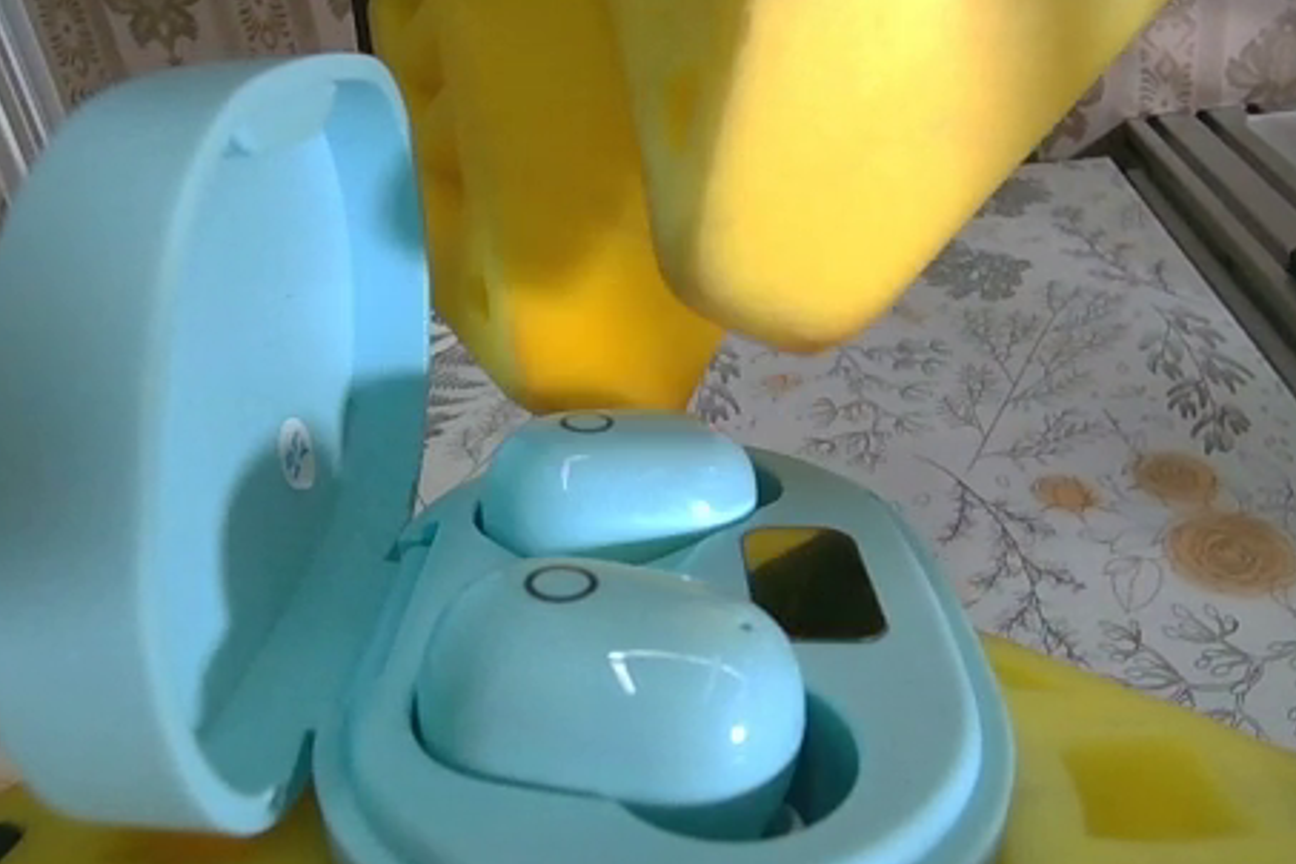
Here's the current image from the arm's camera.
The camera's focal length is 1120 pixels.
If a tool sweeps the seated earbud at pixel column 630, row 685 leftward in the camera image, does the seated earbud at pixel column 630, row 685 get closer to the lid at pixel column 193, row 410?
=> Yes
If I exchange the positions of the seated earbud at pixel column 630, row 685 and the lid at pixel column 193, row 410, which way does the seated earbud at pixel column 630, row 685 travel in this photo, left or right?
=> Left
